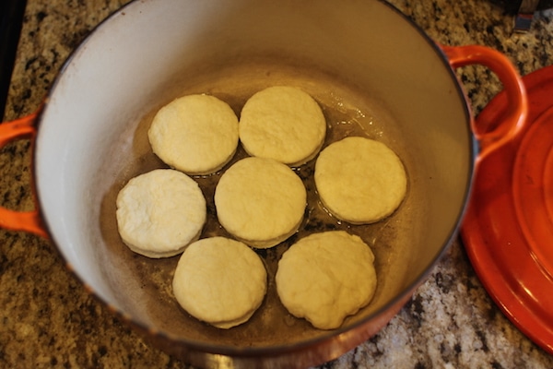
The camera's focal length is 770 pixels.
Estimate the camera's range to the round biscuit dough at [326, 278]. Measure in mm. Reply in plain English.
I'd say 534 mm.
Estimate the distance from the camera to the pot handle at [509, 87]. Measure in mm. Reply in plain English.
Roughly 477 mm.
Can you estimate how wide the round biscuit dough at [326, 278] actually is, in mm? Reply in plain English.
Somewhere near 71 mm.
